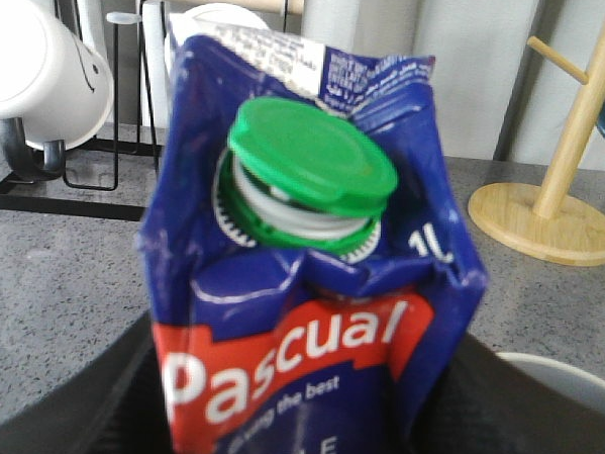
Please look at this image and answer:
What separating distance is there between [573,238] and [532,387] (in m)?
0.410

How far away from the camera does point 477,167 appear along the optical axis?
1.871ft

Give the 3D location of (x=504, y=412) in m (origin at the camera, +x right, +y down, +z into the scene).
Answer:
(0.027, 0.024, 0.068)

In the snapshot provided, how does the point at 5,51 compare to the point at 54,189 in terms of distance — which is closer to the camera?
the point at 5,51

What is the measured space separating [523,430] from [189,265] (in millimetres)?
48

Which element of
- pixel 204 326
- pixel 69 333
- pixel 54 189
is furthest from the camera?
pixel 54 189

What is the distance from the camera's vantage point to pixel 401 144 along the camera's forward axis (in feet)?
0.320

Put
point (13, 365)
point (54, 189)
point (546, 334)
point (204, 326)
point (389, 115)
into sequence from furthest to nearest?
point (54, 189) → point (546, 334) → point (13, 365) → point (389, 115) → point (204, 326)

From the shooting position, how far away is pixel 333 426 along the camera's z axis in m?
0.092

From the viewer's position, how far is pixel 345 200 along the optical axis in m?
0.076

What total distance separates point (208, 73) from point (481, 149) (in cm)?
53.7

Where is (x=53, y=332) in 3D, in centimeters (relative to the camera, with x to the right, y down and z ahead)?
(-14.9, 6.3, 30.3)

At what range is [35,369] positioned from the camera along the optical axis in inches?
10.99

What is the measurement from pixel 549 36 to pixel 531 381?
0.563 meters

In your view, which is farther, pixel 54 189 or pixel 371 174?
pixel 54 189

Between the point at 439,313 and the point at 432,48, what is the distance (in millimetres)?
517

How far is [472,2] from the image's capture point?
1.649 ft

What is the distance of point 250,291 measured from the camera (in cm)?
7.1

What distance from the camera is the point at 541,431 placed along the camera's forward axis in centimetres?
6.2

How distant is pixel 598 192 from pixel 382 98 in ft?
1.780

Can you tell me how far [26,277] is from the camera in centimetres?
34.3

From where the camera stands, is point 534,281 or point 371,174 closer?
point 371,174

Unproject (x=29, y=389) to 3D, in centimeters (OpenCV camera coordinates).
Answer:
(-14.3, 8.5, 26.7)
